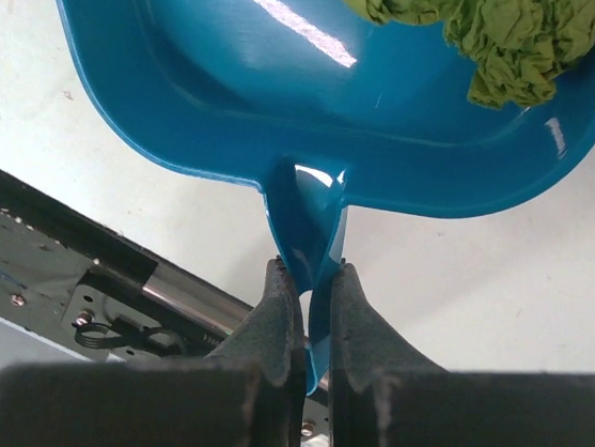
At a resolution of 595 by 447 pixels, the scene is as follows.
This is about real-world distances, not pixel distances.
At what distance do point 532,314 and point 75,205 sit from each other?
246mm

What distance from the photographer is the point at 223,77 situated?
12.4 centimetres

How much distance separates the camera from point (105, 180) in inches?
9.24

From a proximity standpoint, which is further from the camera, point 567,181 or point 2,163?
point 2,163

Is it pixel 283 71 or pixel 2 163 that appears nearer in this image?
pixel 283 71

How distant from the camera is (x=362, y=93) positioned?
0.118 m

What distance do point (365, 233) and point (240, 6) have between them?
127 mm

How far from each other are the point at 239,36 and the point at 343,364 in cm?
8.7

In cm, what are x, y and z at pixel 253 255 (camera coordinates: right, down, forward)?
(-2.3, 1.7, 24.6)

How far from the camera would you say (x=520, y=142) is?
109 millimetres

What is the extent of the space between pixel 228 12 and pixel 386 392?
4.25 inches

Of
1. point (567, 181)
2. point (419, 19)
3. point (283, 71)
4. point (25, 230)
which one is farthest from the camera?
point (25, 230)

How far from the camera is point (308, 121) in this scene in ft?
0.407

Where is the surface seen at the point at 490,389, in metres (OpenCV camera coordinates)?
(0.014, 0.012, 0.032)

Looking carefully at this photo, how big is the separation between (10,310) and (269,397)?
35.6 centimetres

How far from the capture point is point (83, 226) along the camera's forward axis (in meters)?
0.270

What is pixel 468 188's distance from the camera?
10.8 centimetres

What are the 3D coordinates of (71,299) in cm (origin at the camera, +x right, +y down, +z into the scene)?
(-14.6, 4.9, 30.7)

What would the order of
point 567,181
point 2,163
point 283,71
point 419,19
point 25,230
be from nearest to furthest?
1. point 419,19
2. point 283,71
3. point 567,181
4. point 2,163
5. point 25,230

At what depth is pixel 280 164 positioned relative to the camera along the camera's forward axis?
11.5cm

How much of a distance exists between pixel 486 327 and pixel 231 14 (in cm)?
20.5

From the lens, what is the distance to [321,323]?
0.095 metres

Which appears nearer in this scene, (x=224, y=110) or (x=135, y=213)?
(x=224, y=110)
